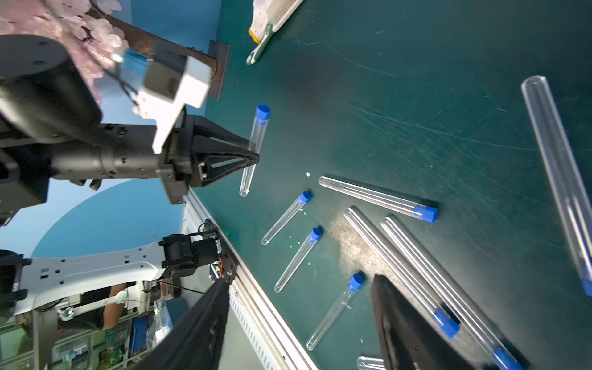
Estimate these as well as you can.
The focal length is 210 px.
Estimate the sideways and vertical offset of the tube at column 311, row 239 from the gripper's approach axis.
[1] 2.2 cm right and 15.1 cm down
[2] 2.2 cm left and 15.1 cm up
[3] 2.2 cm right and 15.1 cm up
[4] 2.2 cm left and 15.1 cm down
1
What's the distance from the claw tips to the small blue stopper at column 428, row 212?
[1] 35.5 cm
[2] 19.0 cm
2
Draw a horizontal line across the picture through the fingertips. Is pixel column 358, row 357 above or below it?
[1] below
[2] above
1
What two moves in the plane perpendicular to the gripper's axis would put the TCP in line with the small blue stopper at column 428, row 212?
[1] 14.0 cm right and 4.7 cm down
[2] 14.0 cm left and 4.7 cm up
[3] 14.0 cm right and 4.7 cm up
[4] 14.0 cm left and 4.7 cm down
1
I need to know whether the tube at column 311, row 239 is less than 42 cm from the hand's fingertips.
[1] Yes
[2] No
1
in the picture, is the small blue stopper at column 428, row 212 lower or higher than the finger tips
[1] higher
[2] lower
1
